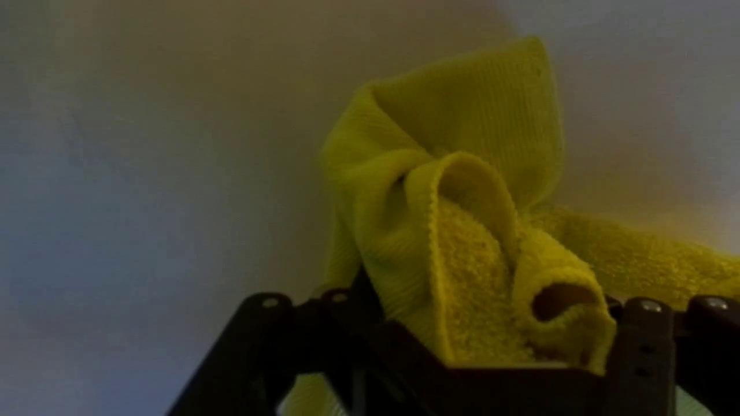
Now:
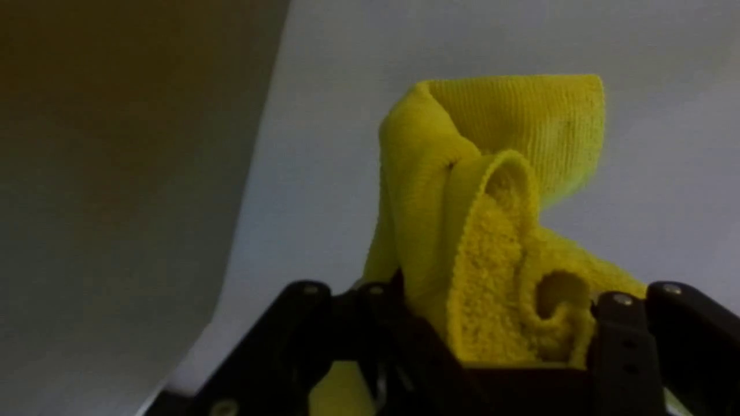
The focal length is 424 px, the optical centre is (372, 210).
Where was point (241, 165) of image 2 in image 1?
out of view
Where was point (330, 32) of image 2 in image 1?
out of view
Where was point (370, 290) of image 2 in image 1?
on the gripper
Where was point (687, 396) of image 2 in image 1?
on the gripper
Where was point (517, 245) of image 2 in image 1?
moved
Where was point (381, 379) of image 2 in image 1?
on the gripper
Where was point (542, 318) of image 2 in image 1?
on the gripper
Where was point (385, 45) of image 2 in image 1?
out of view
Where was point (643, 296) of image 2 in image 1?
on the gripper
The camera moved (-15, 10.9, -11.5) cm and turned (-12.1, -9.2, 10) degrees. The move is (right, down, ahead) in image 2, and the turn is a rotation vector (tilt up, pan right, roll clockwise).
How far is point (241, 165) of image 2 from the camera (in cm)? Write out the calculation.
Same point in image 1: out of view, so can't triangulate
Estimated depth ≈ 38.9 cm
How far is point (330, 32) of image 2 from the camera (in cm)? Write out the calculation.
Same point in image 1: out of view, so can't triangulate
Estimated depth ≈ 32.7 cm
